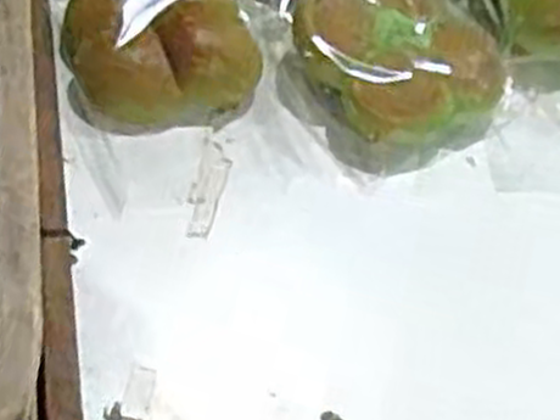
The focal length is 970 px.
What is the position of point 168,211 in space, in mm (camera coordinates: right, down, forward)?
(-62, 1, 544)

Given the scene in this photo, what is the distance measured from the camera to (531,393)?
1.725 feet

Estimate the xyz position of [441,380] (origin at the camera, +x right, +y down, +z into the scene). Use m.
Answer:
(0.077, 0.086, 0.520)

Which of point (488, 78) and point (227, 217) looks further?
point (488, 78)

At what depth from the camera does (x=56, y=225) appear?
508 millimetres

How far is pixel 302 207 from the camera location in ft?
1.846

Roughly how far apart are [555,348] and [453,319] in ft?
0.169

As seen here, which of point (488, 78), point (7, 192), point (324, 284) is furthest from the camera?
point (488, 78)

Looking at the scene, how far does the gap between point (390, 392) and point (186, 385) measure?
0.101m

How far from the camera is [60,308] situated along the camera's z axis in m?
0.483

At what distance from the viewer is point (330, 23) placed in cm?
60.1

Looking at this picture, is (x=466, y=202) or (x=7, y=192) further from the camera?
(x=466, y=202)

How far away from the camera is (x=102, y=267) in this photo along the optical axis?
0.513 meters

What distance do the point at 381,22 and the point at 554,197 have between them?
0.140 m

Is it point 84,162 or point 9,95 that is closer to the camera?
point 9,95

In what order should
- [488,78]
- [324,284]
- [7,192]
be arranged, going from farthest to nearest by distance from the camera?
[488,78]
[324,284]
[7,192]

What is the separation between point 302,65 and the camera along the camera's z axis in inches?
24.04

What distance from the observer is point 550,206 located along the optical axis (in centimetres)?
60.1

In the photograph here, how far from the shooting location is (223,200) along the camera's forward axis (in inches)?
21.93

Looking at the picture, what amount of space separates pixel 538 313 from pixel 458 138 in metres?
0.112

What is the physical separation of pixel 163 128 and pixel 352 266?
0.434 feet

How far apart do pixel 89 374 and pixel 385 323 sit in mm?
159

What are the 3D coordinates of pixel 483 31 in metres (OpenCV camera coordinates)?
(0.116, -0.106, 0.622)
